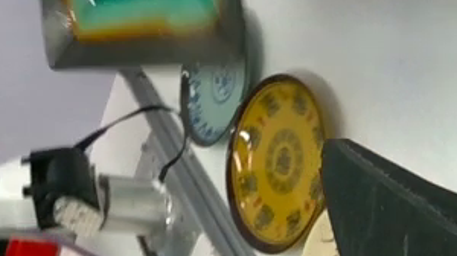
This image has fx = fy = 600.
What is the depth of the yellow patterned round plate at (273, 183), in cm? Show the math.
Real span ~ 14.8 cm
Edge pixels: (271, 252), (279, 75)
Span in pixels = sqrt((279 - 271)**2 + (252 - 75)**2) = 177 px
Distance = focal length * real span / span in pixels = 600 * 14.8 / 177 = 50.2 cm
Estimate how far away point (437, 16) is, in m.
0.387
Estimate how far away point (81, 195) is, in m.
0.627
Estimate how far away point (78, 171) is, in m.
0.641
